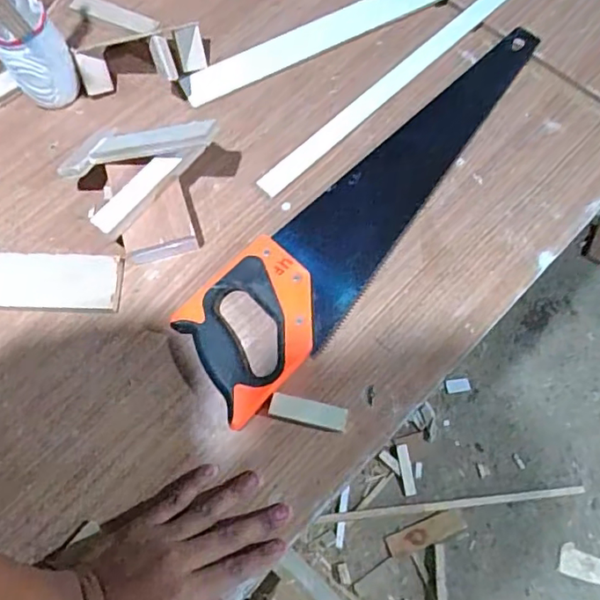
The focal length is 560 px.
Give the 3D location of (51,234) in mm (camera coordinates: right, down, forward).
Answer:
(-246, -65, 554)

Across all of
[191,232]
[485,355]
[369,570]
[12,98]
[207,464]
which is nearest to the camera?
[207,464]

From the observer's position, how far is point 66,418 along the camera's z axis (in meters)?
0.495

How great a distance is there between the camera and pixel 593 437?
1189 millimetres

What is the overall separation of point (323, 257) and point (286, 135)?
15.0 cm

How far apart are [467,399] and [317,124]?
2.676ft

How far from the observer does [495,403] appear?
1.212 meters

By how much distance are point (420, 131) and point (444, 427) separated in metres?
0.776

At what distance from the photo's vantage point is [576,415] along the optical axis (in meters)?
1.207

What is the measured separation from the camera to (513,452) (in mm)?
1175

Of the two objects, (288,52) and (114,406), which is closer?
(114,406)

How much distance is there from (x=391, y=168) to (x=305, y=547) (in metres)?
0.830

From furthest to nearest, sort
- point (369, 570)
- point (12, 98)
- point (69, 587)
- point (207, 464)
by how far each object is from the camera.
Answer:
point (369, 570)
point (12, 98)
point (207, 464)
point (69, 587)

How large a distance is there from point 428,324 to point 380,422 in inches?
3.99

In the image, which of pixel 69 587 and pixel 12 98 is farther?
pixel 12 98

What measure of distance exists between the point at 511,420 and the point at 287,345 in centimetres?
87.4

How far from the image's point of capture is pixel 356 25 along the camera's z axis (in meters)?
0.637

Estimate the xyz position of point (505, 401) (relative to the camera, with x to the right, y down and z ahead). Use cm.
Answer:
(44.6, 22.1, 121.3)

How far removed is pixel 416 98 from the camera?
60.8cm

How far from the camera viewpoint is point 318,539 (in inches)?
43.78

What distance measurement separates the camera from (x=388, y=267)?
20.96 inches

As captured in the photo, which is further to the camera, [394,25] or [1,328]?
[394,25]

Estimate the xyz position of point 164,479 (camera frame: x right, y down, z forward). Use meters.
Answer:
(-0.114, 0.152, 0.473)
